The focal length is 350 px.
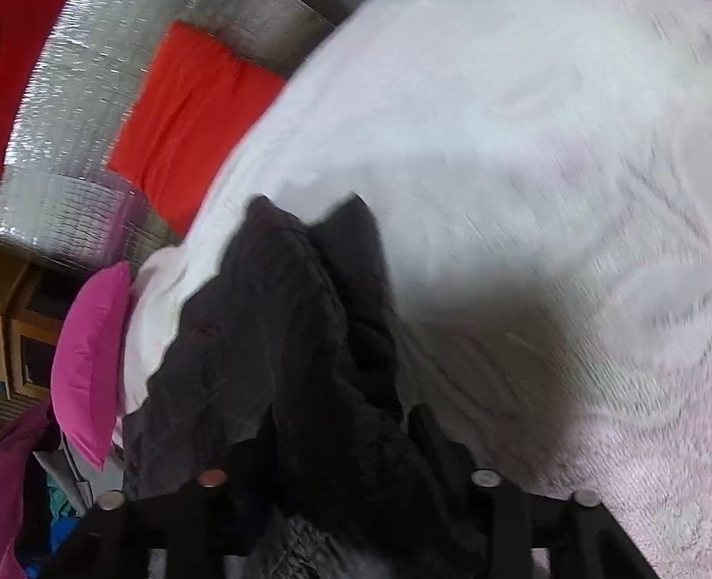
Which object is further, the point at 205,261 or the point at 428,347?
the point at 205,261

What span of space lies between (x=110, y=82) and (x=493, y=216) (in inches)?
36.52

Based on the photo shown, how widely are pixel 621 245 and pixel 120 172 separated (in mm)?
985

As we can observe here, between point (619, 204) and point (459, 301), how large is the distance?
8.7 cm

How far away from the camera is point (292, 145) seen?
36.1 cm

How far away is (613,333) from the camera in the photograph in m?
0.099

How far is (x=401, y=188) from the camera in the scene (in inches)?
8.18

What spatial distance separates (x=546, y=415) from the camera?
10.9 cm

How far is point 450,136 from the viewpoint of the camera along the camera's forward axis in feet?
0.623

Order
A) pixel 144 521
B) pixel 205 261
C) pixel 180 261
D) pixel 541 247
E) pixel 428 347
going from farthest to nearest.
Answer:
pixel 180 261
pixel 205 261
pixel 428 347
pixel 541 247
pixel 144 521

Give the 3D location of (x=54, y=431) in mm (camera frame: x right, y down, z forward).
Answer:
(-915, 405, 697)

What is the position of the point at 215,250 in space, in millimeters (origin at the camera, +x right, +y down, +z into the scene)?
(-194, -56, 458)

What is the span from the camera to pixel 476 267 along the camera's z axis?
15.5 cm

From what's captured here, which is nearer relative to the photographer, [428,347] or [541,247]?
[541,247]

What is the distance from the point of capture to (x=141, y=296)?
0.581 m

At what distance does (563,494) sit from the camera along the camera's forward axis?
0.091 m

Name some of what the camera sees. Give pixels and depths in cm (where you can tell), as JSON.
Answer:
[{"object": "blanket", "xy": [594, 192], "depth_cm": 11.8}, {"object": "magenta pillow", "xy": [90, 357], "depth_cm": 48.8}, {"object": "jeans", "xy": [281, 328]}]

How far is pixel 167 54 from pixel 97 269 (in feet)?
2.310
